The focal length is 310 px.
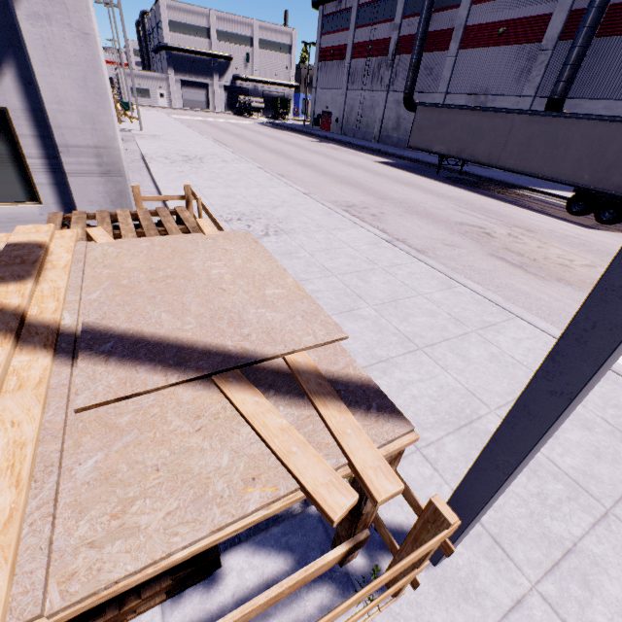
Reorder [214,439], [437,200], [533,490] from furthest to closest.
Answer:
[437,200] → [533,490] → [214,439]

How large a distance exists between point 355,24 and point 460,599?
158ft

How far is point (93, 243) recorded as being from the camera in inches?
117

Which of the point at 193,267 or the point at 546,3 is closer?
the point at 193,267

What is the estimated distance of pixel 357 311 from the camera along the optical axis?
5418 mm

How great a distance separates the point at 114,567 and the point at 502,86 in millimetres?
32494

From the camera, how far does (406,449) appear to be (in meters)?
3.27

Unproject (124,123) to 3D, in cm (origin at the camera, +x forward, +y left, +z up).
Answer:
(2642, 1581, 1589)

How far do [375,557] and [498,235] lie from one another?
37.3 feet

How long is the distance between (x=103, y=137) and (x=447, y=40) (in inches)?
1301

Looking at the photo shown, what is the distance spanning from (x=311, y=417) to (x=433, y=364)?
133 inches

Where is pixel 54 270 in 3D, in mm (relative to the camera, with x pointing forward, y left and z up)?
(2420, 1993, 314)

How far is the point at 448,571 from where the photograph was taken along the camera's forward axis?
7.93 ft

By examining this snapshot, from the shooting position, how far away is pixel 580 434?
12.0ft

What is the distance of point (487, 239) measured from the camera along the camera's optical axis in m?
10.4

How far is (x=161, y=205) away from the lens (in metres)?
9.66

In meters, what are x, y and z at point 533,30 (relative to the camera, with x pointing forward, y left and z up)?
(21.28, -15.20, 19.19)

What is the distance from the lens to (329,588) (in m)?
2.27

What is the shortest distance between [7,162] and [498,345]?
8.64 m

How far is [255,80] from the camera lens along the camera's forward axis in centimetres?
6134

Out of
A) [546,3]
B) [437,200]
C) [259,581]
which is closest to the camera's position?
[259,581]

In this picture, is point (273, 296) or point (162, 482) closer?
point (162, 482)

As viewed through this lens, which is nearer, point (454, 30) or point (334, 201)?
point (334, 201)
